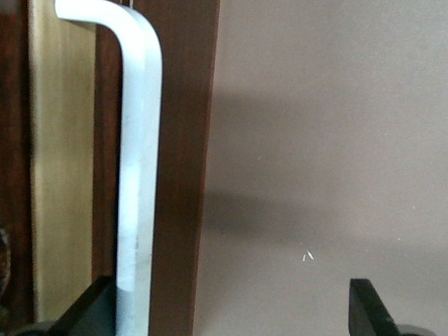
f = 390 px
Relative to my fingers, the white handle is on my left.
